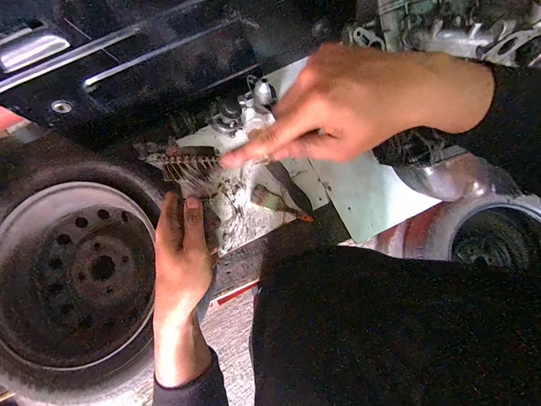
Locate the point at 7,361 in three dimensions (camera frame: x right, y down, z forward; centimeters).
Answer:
(-53.2, 32.0, 57.4)

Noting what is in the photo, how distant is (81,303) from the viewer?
672 millimetres

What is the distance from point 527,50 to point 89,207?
1.014m

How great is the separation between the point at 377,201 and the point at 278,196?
273 mm

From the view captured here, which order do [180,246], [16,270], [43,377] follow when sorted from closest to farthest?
[180,246]
[43,377]
[16,270]

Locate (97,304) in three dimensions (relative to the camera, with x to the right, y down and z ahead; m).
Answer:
(-0.414, 0.242, 0.680)

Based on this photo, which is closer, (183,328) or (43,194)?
(183,328)

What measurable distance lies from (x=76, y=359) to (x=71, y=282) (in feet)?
0.565

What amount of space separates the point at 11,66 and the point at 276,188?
57.8 cm

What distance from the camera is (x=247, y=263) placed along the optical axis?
0.772 m

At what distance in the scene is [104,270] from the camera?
0.713 m

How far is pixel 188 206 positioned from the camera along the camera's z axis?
0.297 meters

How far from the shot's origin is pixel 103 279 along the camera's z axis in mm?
702

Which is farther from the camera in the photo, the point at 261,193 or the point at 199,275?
the point at 261,193

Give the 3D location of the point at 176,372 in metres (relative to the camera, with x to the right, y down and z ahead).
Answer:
(-0.099, 0.180, 0.302)

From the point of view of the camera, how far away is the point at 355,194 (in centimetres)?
78.1

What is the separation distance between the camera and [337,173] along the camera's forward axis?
0.781 meters

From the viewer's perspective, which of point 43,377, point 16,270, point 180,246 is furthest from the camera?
point 16,270

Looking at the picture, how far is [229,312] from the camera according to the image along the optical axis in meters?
1.353

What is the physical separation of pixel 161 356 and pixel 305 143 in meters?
0.257

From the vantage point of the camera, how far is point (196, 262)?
0.281m

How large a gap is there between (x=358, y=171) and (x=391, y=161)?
11.7 cm

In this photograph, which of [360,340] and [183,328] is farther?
[360,340]
